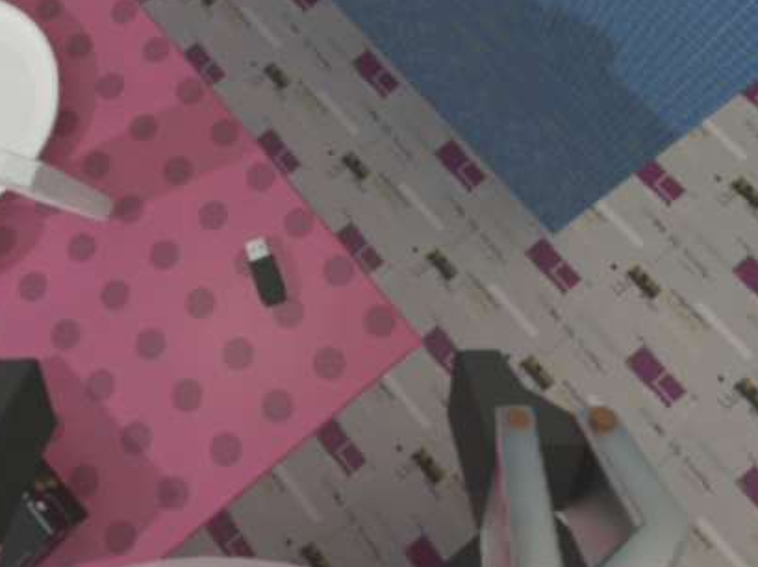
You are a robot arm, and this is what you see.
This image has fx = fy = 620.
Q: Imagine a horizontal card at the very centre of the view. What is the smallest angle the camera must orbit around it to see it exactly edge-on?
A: 83°
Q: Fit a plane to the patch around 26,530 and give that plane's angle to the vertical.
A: 90°
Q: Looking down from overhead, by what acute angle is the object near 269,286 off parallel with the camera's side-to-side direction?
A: 70°
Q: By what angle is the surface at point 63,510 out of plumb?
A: 0°
